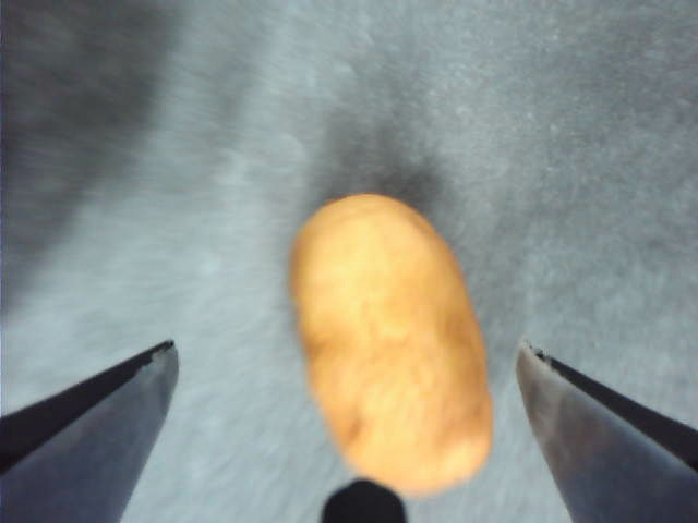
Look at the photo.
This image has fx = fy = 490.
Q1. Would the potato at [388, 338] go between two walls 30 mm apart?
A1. Nope

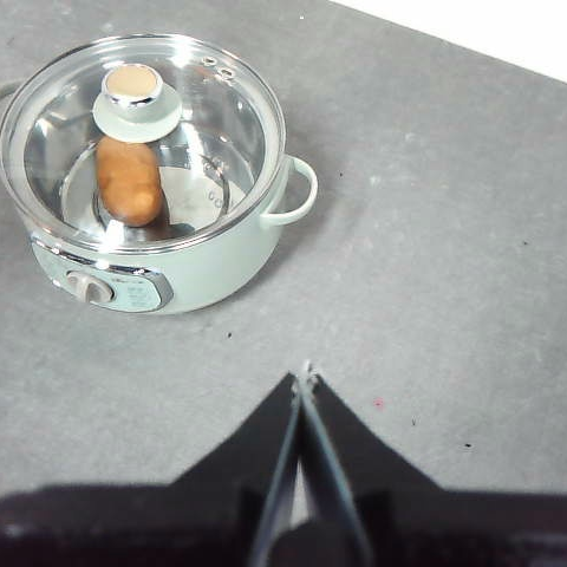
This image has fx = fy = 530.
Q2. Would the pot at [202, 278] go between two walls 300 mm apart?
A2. Yep

